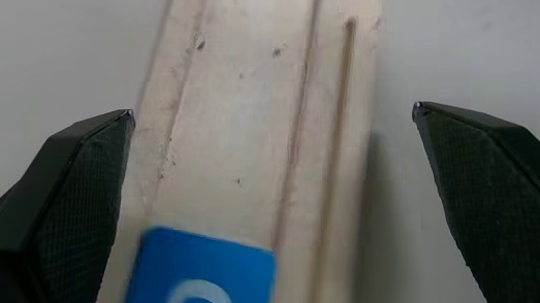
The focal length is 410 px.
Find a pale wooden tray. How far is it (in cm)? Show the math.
Pixel: (247, 155)
Edges: (138, 122), (366, 143)
Span in the image = √((366 - 138)² + (143 - 122)²) = 229 px
True span ≈ 6.3 cm
Depth = focal length × true span / span in the image = 410 × 6.3 / 229 = 11.3 cm
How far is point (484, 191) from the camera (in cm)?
7.4
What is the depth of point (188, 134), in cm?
11.1
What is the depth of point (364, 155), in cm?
11.4
